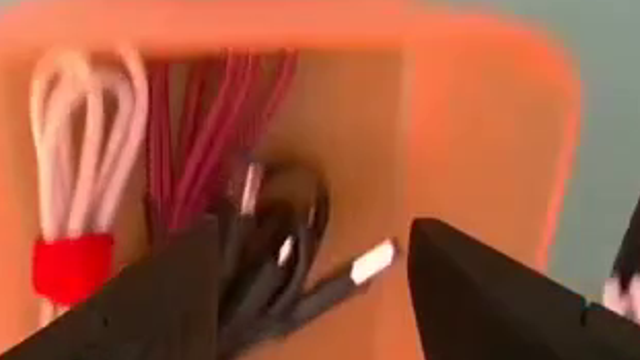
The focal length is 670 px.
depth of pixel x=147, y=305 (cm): 7.2
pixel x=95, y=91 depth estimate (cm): 15.8
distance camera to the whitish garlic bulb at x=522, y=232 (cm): Not in frame.
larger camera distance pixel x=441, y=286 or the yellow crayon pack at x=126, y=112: Yellow crayon pack not found.
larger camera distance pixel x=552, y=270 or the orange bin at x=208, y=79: pixel x=552, y=270
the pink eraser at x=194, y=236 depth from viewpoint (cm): Not visible.
